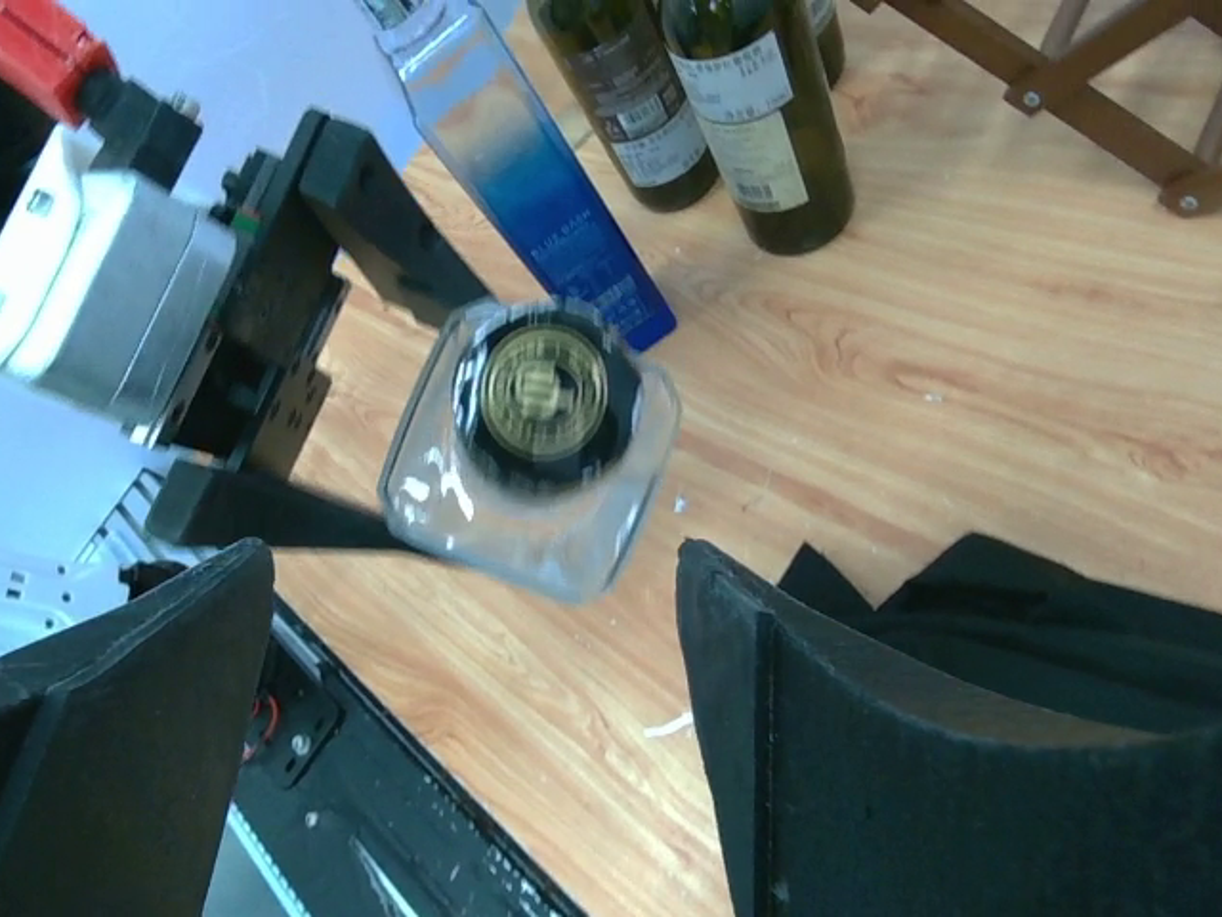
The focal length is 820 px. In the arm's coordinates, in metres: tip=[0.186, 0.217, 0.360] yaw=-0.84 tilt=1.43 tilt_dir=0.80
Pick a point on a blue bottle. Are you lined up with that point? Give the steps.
Blue bottle: at (482, 119)
Where the gripper would land if it went straight down: (829, 811)
Offset right in the image ≈ -0.069 m
Offset up in the image ≈ 0.302 m
Image right, in the arm's axes = (cos(yaw), sin(yaw)) = (cos(-0.84), sin(-0.84)) = (0.667, -0.745)
Image up, in the arm's axes = (-sin(yaw), cos(yaw)) = (0.745, 0.667)
Move = offset right × image right + offset up × image up = -0.069 × (0.667, -0.745) + 0.302 × (0.745, 0.667) = (0.179, 0.253) m
Target = tip + move = (0.186, 0.217) + (0.179, 0.253) = (0.365, 0.470) m
Distance to move = √(0.179² + 0.253²) = 0.310 m
Lined up (within 0.02 m)? 0.310 ≥ 0.02, so no
